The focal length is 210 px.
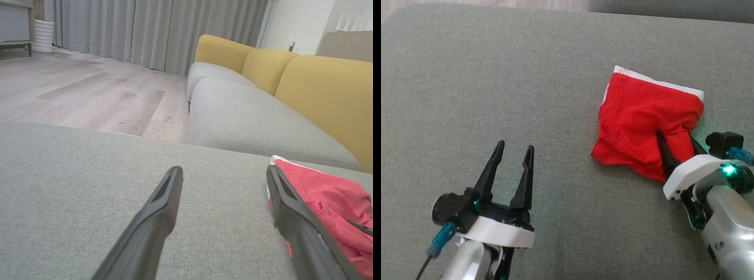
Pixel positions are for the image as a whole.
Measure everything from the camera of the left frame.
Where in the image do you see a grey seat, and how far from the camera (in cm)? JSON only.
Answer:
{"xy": [249, 125], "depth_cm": 66.7}

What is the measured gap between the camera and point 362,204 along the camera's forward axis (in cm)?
24.0

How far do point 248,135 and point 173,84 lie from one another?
2.281 m

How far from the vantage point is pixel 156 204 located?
82 mm

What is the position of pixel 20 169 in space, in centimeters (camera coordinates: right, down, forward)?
(-19.2, 3.6, 27.5)

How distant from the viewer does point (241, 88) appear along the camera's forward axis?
1233 mm

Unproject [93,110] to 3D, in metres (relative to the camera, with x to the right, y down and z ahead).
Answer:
(-0.585, -0.182, 1.488)

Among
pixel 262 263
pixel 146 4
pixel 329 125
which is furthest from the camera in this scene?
pixel 146 4

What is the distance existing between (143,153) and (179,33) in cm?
341.9

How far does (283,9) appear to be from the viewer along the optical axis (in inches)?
98.72

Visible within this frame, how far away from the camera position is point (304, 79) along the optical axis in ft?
3.974

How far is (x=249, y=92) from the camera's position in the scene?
118.6 cm

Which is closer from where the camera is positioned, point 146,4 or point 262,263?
point 262,263

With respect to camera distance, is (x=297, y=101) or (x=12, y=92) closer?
(x=297, y=101)

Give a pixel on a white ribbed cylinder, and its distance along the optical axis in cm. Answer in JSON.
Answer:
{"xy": [43, 36], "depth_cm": 274.6}

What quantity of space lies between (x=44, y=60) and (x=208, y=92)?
221.1 cm

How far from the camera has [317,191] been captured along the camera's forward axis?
241 millimetres

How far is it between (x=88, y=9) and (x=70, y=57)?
2.971 feet

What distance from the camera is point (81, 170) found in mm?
288
